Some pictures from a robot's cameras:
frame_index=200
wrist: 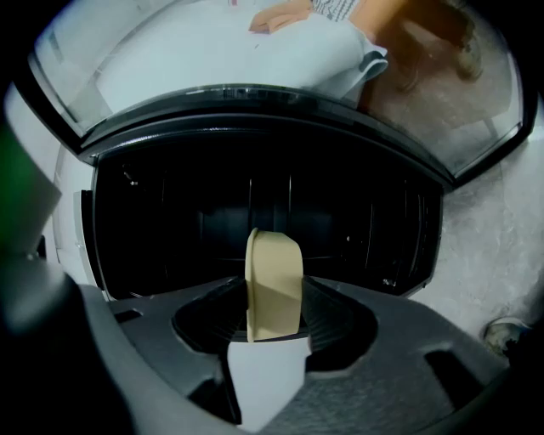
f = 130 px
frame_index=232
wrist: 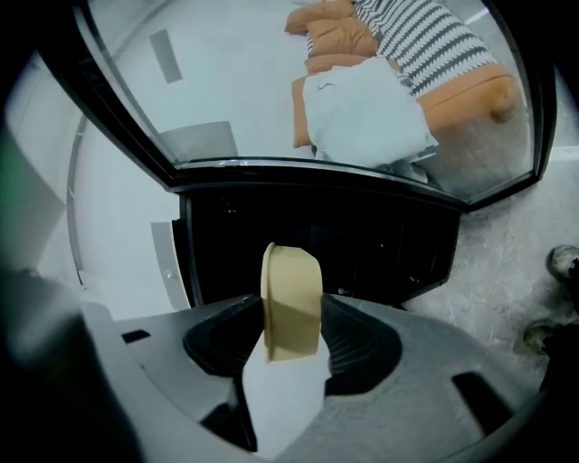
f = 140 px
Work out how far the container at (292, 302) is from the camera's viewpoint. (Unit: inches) 3.6 inches
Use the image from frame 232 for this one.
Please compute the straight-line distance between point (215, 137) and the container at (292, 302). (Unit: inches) 8.7 inches
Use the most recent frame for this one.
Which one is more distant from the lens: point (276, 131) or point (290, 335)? point (276, 131)
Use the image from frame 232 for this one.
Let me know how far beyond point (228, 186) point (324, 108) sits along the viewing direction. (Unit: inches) 2.9 inches
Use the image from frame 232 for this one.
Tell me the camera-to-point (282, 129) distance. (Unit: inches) 19.9 inches
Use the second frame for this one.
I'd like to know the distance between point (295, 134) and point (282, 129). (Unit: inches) 2.4 inches
